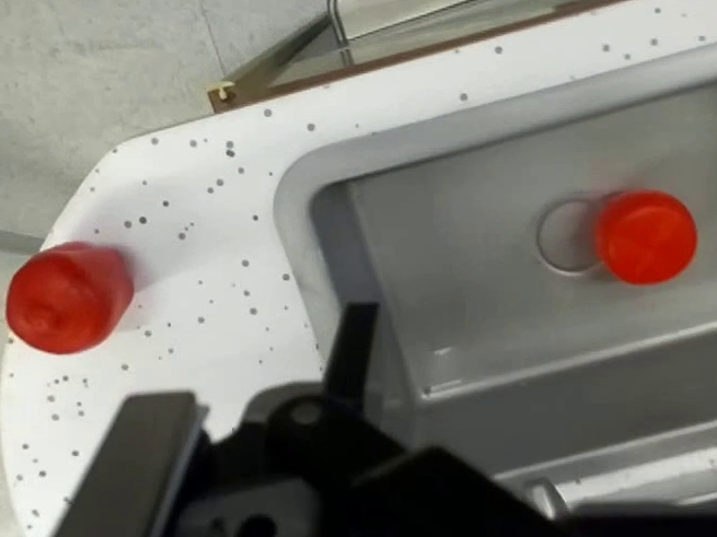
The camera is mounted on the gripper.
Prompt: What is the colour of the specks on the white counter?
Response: Dark grey

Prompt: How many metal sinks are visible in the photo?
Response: There is one metal sink visible.

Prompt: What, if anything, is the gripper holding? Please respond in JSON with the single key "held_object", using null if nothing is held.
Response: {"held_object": null}

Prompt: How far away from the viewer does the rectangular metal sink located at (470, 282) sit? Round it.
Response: Maybe 41 cm.

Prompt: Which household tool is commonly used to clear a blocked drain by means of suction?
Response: A plunger

